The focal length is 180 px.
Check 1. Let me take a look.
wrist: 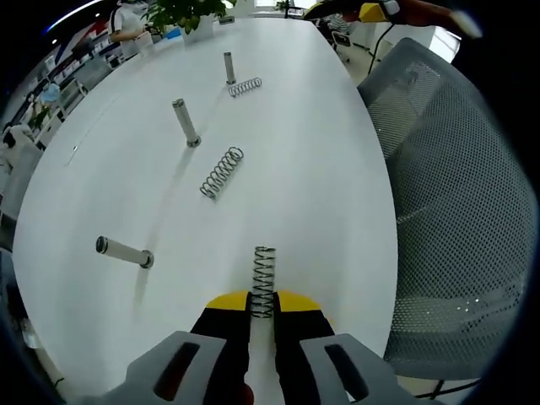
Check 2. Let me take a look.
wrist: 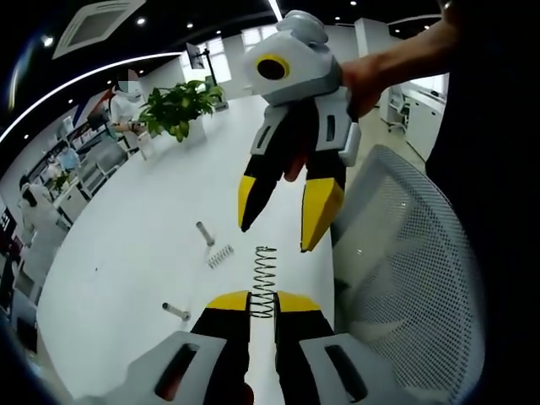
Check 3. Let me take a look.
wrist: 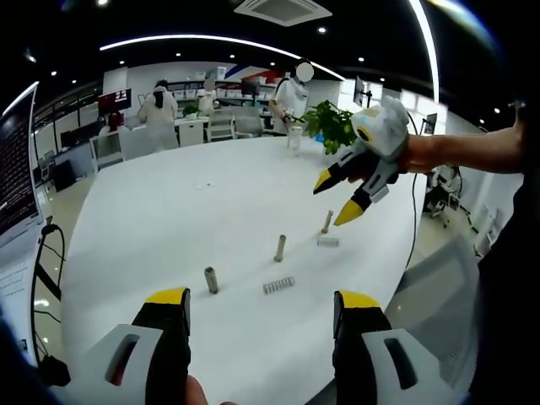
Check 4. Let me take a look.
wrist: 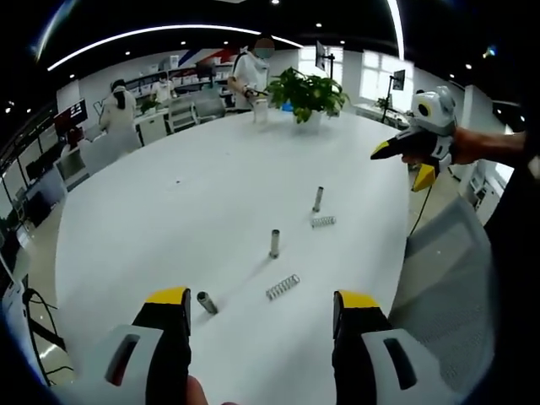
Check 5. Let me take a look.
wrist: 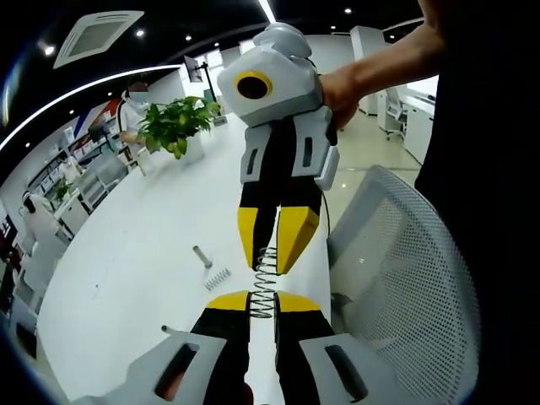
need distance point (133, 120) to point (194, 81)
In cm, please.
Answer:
That's roughly 91.3 centimeters.
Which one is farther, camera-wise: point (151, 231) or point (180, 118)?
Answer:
I'd go with point (180, 118).
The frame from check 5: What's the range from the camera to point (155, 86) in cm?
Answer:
Close to 403.9 centimeters.
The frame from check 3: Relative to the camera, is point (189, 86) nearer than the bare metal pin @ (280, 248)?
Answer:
no
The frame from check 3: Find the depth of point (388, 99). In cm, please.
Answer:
Somewhere near 15.8 centimeters.
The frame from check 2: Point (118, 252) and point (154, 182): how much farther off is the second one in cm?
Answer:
22.0 centimeters.
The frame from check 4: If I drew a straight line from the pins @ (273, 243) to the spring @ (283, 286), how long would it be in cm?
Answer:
They're about 6.7 centimeters apart.
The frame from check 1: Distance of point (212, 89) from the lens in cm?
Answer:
I'd say 22.9 centimeters.
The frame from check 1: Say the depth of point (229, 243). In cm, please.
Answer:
I'd estimate 13.7 centimeters.
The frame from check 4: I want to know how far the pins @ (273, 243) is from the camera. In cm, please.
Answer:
About 26.5 centimeters from the camera.
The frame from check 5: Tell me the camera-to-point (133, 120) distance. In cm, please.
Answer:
The camera is 101.9 centimeters from point (133, 120).
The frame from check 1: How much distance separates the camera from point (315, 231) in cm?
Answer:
Depth: 14.1 centimeters.
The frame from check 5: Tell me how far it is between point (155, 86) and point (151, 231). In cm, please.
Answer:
It comes to 646.0 centimeters.
